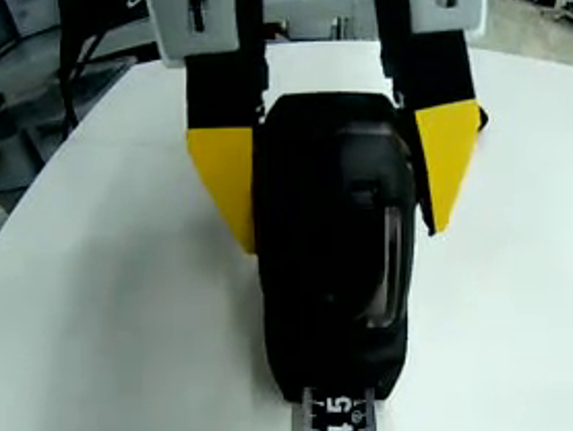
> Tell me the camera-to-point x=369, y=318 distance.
0.115 meters
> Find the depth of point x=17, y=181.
1.434 meters
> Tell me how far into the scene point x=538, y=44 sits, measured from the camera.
3.026 meters
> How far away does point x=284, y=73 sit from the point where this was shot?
0.385 meters
